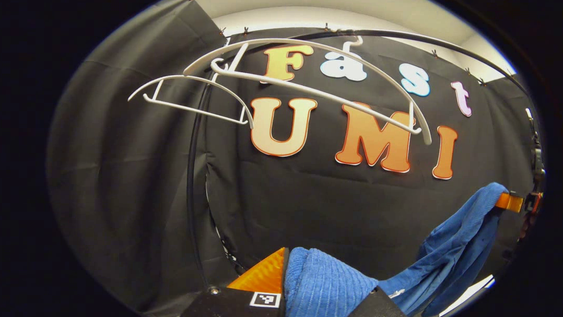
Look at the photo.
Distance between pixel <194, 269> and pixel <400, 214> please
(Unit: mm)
1127 mm
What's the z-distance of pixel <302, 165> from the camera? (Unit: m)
0.712 m
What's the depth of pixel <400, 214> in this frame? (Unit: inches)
23.1 in
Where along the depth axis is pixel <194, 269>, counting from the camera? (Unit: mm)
632 mm
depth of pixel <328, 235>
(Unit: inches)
27.0 in
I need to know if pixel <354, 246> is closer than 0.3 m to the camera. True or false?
false
